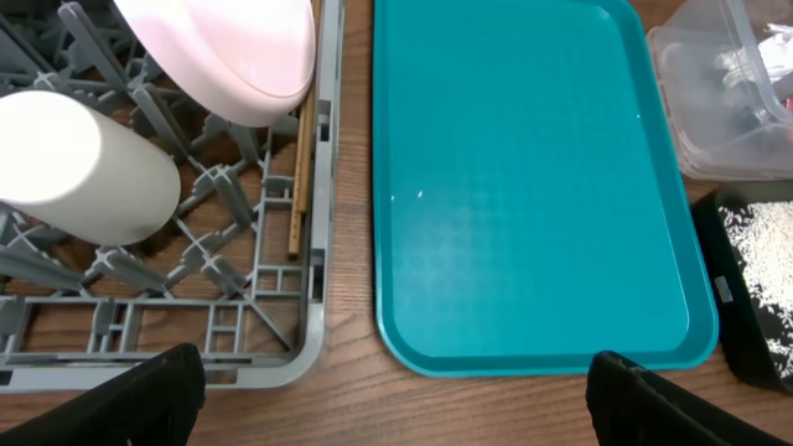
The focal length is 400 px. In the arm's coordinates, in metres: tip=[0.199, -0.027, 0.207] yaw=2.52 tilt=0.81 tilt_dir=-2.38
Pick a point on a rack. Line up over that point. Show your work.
Rack: pixel (310, 335)
Where the gripper would land: (338, 364)
Offset right in the picture: about -0.021 m
Offset up in the picture: about 0.014 m
Picture right, in the arm's axes = (cos(yaw), sin(yaw)) = (cos(2.52), sin(2.52)) = (-0.813, 0.582)
Picture up, in the arm's axes = (-sin(yaw), cos(yaw)) = (-0.582, -0.813)
Move = offset right * picture right + offset up * picture up = -0.021 * (-0.813, 0.582) + 0.014 * (-0.582, -0.813) = (0.009, -0.024) m
Goal = tip + move = (0.199, -0.027) + (0.009, -0.024) = (0.208, -0.051) m
Length of the move = sqrt(0.009^2 + (-0.024)^2) = 0.026 m
Lined up before the move (within 0.02 m)? 0.026 >= 0.02, so no
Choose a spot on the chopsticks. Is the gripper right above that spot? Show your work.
Chopsticks: pixel (300, 161)
Where the gripper would land: (338, 364)
Offset right in the picture: about -0.040 m
Offset up in the picture: about 0.150 m
Picture right, in the arm's axes = (cos(yaw), sin(yaw)) = (cos(2.52), sin(2.52)) = (-0.813, 0.582)
Picture up, in the arm's axes = (-sin(yaw), cos(yaw)) = (-0.582, -0.813)
Move = offset right * picture right + offset up * picture up = -0.040 * (-0.813, 0.582) + 0.150 * (-0.582, -0.813) = (-0.055, -0.145) m
Goal = tip + move = (0.199, -0.027) + (-0.055, -0.145) = (0.144, -0.172) m
Length of the move = sqrt((-0.055)^2 + (-0.145)^2) = 0.155 m
Lined up (within 0.02 m)? 0.155 >= 0.02, so no
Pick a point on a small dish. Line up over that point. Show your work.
Small dish: pixel (254, 56)
Where the gripper would land: (338, 364)
Offset right in the picture: about -0.067 m
Offset up in the picture: about 0.180 m
Picture right, in the arm's axes = (cos(yaw), sin(yaw)) = (cos(2.52), sin(2.52)) = (-0.813, 0.582)
Picture up, in the arm's axes = (-sin(yaw), cos(yaw)) = (-0.582, -0.813)
Move = offset right * picture right + offset up * picture up = -0.067 * (-0.813, 0.582) + 0.180 * (-0.582, -0.813) = (-0.050, -0.185) m
Goal = tip + move = (0.199, -0.027) + (-0.050, -0.185) = (0.149, -0.212) m
Length of the move = sqrt((-0.050)^2 + (-0.185)^2) = 0.192 m
Lined up before the move (within 0.02 m)? 0.192 >= 0.02, so no
